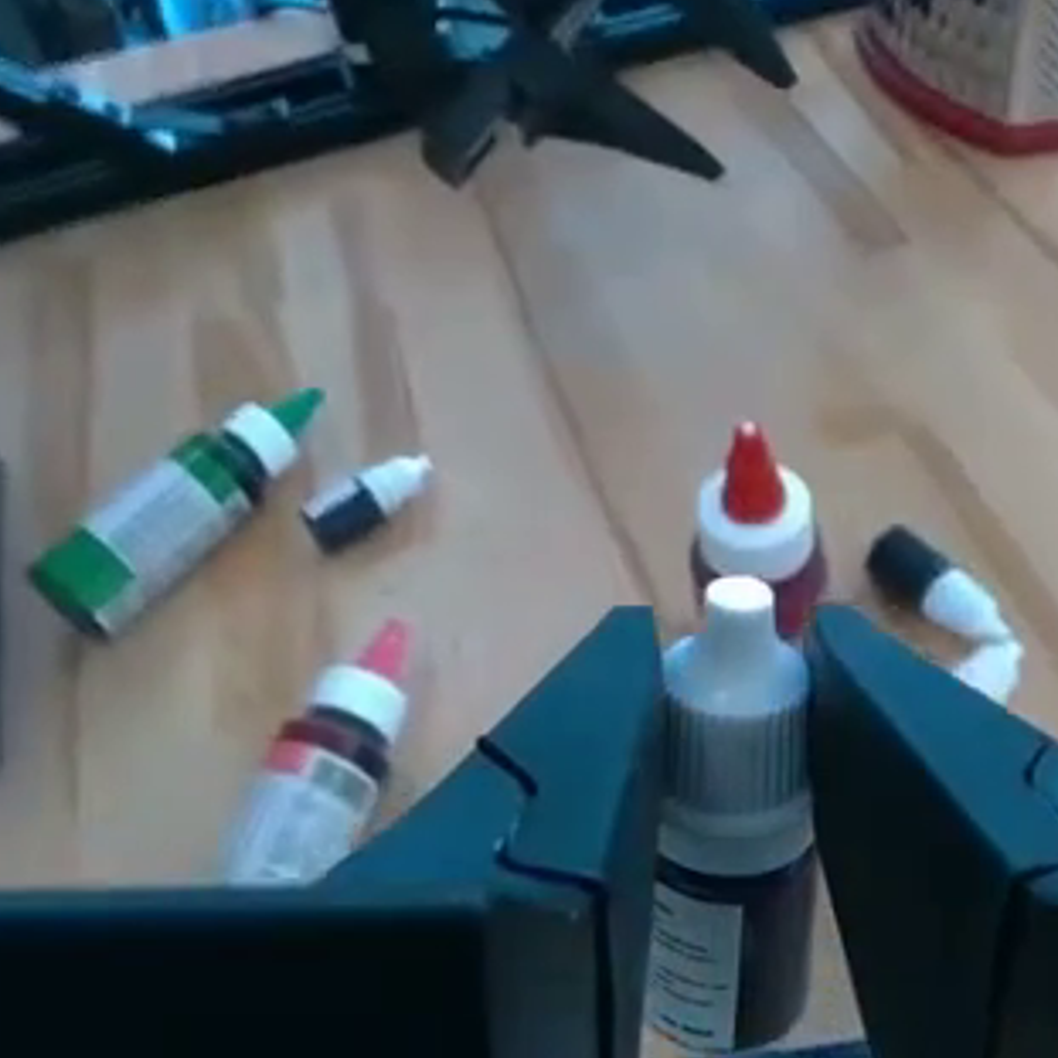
Looking at the picture, what's the actual width of the green bottle at <120, 563>? Answer: 3.5cm
In the real world, how long is the green bottle at <120, 563>? Answer: 11.7cm
How far from the green bottle at <120, 563> is the red-bodied bottle at <756, 539>? Answer: 22.9cm
The green bottle at <120, 563> and the red-bodied bottle at <756, 539>: which of them is farther from the lens? Answer: the green bottle
